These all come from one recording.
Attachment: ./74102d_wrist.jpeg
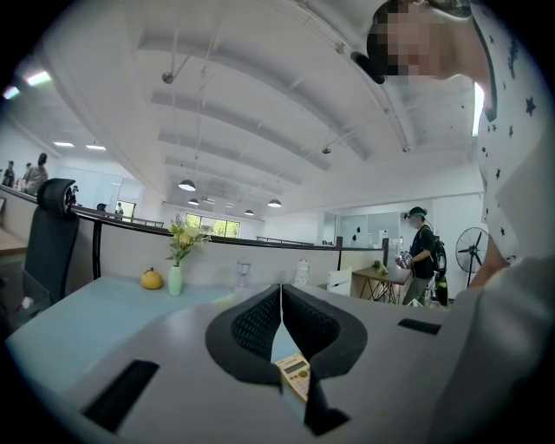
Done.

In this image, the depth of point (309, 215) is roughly 5.0 m.
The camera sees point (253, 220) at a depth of 5.7 m.
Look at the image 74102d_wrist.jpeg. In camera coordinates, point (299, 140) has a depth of 3.3 m.
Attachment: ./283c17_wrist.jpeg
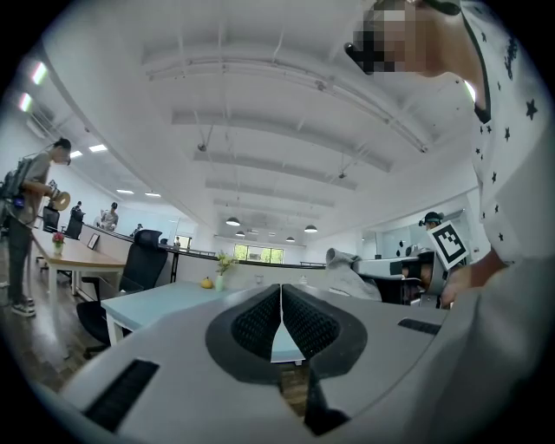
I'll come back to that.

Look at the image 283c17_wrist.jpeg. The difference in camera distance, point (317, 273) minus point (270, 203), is -4.5 m.
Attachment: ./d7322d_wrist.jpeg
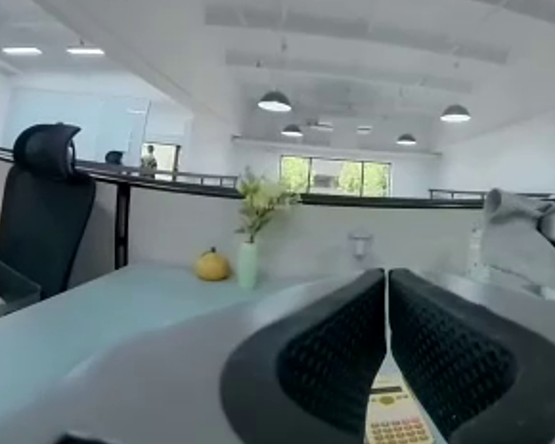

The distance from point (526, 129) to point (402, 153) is 2.5 m.
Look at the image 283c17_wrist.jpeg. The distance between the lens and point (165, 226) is 4.4 m.
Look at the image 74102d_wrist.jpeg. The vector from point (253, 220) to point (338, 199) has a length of 3.5 m.
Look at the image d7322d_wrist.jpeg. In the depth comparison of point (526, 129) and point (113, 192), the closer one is point (113, 192).
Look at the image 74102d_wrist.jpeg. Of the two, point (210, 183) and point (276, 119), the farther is point (210, 183).
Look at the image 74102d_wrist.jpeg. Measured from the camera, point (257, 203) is 6.3 m away.
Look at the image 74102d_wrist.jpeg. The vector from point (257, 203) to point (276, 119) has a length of 4.1 m.
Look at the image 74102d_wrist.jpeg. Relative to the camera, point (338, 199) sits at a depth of 4.1 m.
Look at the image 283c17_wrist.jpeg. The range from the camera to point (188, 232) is 4.7 m.
